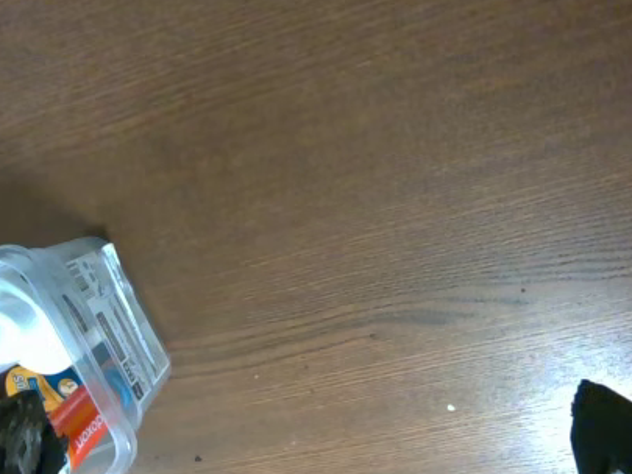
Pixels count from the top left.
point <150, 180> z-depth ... 324 millimetres.
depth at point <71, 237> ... 336 millimetres.
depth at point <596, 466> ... 89 millimetres.
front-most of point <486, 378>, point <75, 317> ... Point <75, 317>.
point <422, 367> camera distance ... 337 millimetres.
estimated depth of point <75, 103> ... 317 millimetres.
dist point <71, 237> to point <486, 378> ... 292 millimetres.
